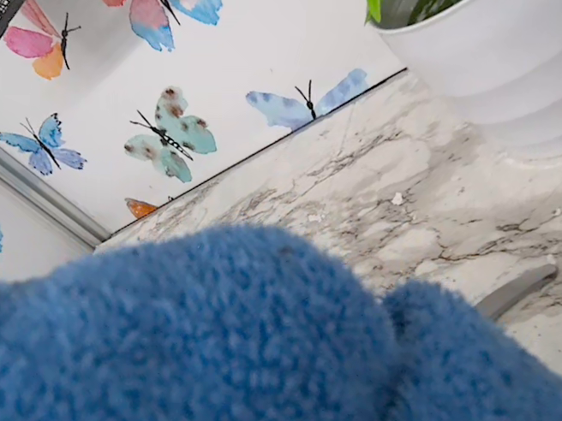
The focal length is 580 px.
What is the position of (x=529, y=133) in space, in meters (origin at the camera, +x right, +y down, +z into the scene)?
(0.130, -0.036, 0.316)

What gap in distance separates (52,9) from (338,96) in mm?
322

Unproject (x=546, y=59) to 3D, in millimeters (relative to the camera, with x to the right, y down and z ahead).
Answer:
(120, -63, 278)

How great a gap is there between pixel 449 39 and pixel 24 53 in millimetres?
579

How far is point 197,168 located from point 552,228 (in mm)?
516

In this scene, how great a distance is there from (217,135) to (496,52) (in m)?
0.463

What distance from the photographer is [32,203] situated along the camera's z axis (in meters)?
0.876

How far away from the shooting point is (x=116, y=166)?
80.1cm

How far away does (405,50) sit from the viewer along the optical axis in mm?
293

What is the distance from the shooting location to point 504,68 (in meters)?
0.282

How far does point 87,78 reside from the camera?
696 mm

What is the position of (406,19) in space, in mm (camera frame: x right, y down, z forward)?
(61, -86, 298)

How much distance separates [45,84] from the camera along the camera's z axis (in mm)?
721

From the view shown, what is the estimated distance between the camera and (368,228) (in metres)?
0.416

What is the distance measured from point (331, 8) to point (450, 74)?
28.0cm

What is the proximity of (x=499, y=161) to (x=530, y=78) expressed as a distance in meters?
0.088

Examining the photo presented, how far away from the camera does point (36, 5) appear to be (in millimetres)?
638

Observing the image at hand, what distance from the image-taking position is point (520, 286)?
29.3 centimetres
